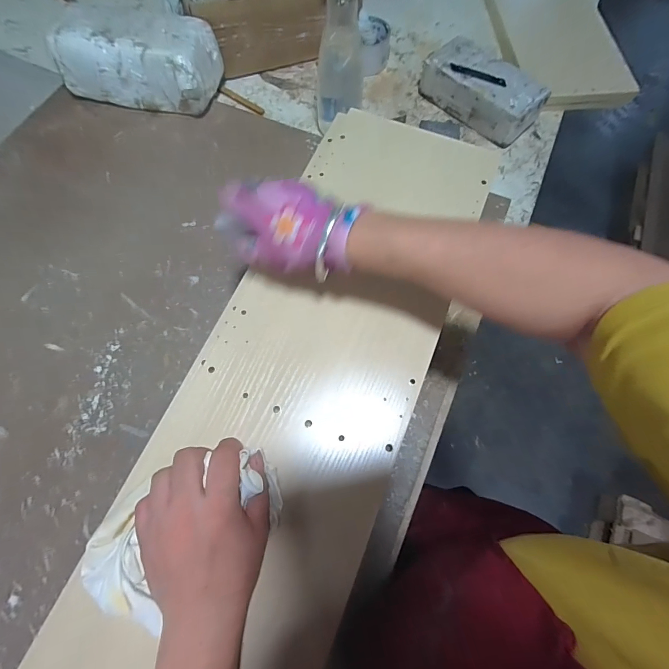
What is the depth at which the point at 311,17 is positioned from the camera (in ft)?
2.111

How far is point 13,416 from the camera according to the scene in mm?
453

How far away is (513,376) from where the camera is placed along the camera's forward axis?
131.4cm

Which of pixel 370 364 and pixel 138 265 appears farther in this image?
pixel 138 265

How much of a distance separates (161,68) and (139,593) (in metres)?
0.702

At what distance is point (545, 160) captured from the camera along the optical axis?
63.4 centimetres

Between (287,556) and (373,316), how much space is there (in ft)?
0.723

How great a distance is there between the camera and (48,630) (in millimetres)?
274

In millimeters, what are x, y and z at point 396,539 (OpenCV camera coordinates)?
(72, 239, 411)

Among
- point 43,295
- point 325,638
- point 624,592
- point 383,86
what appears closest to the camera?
point 624,592

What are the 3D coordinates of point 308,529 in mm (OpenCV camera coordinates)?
(-21, 158, 286)

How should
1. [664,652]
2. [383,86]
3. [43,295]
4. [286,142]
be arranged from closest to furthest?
[664,652] → [43,295] → [286,142] → [383,86]

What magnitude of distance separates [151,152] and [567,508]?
60.12 inches

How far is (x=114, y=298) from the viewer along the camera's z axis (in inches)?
20.09

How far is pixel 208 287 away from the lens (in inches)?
20.48

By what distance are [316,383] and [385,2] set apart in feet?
3.046

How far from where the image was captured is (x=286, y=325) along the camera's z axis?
351 millimetres

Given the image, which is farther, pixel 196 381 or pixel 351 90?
pixel 351 90

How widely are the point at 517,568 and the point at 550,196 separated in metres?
2.010

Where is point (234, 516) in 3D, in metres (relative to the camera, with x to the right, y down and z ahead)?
(-0.071, 0.128, 0.249)

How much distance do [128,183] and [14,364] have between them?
0.327m

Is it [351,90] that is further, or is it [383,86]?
[383,86]

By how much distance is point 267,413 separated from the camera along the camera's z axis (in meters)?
0.321
